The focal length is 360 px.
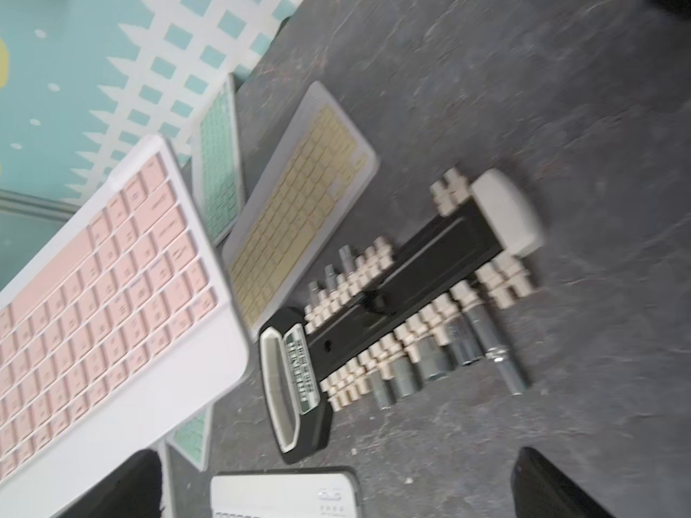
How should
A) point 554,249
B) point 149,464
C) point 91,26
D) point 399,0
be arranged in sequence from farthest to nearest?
1. point 91,26
2. point 399,0
3. point 554,249
4. point 149,464

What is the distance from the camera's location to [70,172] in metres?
0.733

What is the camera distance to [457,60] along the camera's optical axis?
0.273m

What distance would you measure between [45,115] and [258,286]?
51.0 cm

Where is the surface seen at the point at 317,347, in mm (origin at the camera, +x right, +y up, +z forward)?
(-26, -74, 320)

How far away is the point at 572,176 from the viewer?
0.206 metres

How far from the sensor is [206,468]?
1.497 feet

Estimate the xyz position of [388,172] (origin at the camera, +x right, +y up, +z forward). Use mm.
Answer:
(35, 67, 307)

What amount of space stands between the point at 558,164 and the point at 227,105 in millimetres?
499

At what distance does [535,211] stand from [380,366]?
0.141 m

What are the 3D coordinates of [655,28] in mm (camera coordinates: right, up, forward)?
(156, 108, 190)

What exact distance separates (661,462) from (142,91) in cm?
72.2

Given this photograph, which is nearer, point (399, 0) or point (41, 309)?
point (41, 309)

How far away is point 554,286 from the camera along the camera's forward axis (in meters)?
0.203

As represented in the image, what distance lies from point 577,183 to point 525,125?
4.9cm

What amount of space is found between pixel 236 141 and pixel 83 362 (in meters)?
0.385

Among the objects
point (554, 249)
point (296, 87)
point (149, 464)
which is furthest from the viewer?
point (296, 87)

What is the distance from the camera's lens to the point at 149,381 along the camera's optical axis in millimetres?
185

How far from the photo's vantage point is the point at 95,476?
0.189 meters

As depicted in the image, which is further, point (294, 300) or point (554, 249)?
point (294, 300)

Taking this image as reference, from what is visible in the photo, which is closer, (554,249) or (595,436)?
(595,436)

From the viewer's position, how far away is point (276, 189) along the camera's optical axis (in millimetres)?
424

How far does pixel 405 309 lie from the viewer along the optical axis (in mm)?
256
